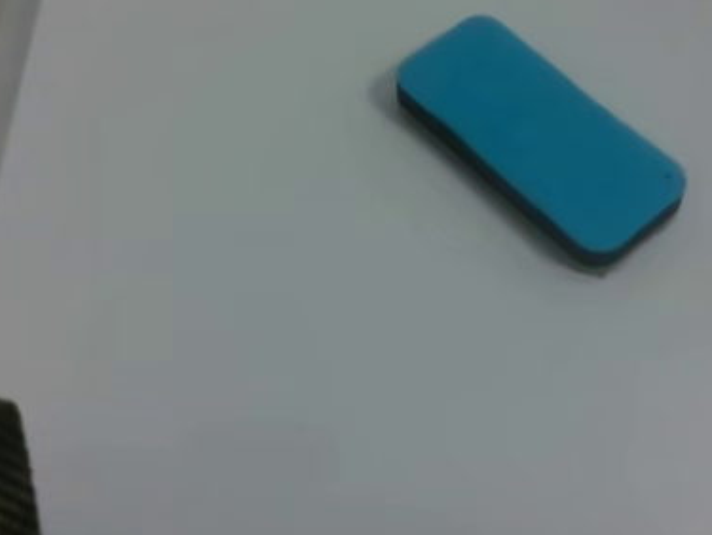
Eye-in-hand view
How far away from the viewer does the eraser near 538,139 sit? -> 38.3 centimeters
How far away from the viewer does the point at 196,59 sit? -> 42.1 centimeters
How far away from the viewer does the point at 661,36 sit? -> 41.4 centimeters
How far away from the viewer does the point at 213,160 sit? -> 40.0 centimeters
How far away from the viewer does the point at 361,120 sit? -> 40.4 centimeters
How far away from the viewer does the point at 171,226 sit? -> 38.9 centimeters
